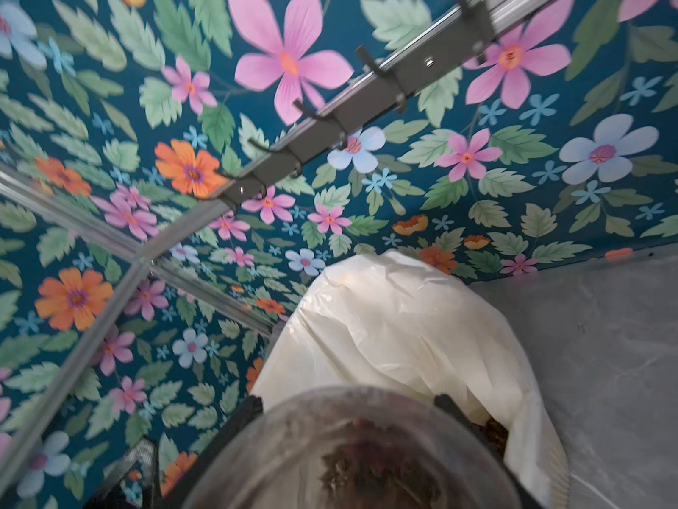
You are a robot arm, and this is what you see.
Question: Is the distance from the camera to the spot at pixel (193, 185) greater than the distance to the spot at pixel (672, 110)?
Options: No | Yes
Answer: Yes

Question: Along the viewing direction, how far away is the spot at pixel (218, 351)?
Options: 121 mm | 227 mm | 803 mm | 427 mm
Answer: 803 mm

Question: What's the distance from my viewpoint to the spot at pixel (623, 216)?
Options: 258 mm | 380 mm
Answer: 380 mm

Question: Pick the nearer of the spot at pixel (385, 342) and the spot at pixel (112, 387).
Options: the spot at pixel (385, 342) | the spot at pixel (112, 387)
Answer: the spot at pixel (385, 342)

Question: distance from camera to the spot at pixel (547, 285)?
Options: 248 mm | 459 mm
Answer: 459 mm

